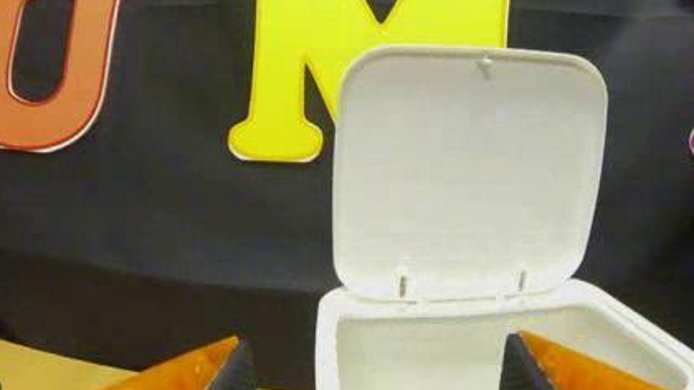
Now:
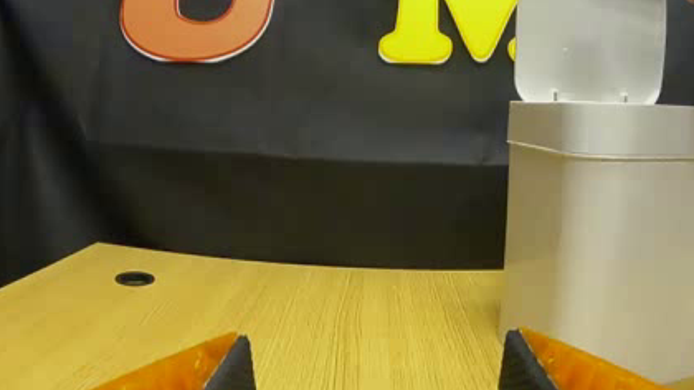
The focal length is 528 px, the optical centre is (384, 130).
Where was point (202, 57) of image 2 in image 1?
[34, 145]
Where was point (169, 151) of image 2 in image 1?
[11, 252]
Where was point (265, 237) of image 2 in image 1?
[117, 351]
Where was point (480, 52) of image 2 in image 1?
hidden
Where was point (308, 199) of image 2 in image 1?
[154, 317]
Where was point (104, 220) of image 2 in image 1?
out of view
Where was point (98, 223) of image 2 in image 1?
out of view
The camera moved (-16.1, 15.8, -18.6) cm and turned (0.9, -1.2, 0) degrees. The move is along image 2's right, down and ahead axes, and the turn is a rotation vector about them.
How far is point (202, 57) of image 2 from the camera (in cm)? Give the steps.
Match in image 1: (34, 145)
Lens distortion: too large to triangulate
Depth ~ 77.1 cm
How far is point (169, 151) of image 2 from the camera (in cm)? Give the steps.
Match in image 1: (11, 252)
Lens distortion: too large to triangulate
Depth ~ 75.9 cm
